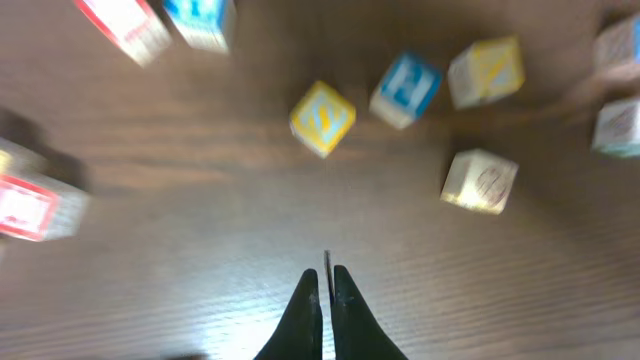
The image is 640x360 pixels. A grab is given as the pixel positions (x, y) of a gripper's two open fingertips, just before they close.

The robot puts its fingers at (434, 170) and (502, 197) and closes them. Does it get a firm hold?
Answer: Yes

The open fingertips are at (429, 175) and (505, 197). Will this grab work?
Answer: Yes

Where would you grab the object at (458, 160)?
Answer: [[417, 174], [518, 191]]

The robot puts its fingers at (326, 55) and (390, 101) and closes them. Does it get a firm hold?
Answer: No

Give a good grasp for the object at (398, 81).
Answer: [[366, 74], [429, 118]]

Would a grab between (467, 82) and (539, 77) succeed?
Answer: No

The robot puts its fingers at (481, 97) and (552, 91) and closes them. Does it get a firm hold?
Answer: No

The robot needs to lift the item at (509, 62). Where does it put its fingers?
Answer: [[473, 39], [477, 121]]

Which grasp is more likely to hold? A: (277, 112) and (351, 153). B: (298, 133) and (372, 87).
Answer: A

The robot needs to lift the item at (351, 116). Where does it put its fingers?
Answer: [[288, 100], [350, 150]]

